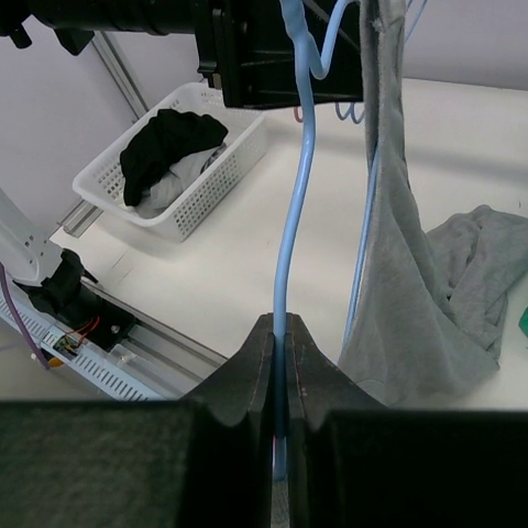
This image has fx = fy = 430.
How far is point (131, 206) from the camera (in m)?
0.827
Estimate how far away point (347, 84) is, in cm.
22.7
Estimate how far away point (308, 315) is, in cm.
63.4
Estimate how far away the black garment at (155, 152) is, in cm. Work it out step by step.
Actual size ≈ 18.6 cm
Edge pixels: (124, 175), (207, 115)
Apparent size = √((207 - 124)² + (175 - 115)²) = 102 px
Distance = focal length × actual size / apparent size = 430 × 18.6 / 102 = 78.4 cm
